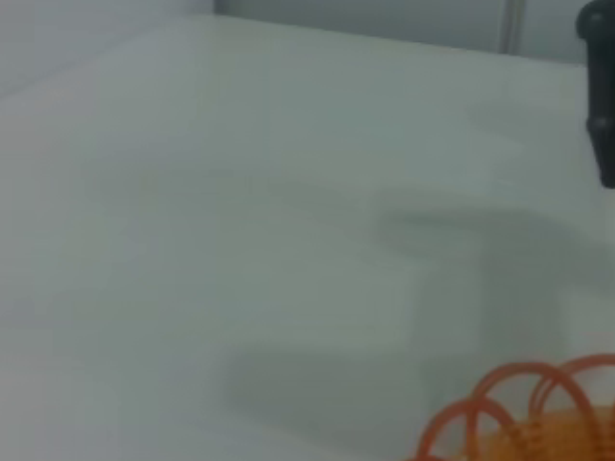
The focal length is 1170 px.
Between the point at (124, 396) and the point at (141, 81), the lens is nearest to the point at (124, 396).
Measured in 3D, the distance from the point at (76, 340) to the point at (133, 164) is 0.19m.
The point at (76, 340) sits 0.44m from the camera.
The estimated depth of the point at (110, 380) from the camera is 0.42m.
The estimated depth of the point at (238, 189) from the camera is 0.59m.
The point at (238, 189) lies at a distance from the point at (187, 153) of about 0.06m.
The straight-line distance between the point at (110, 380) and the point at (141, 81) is 0.36m.
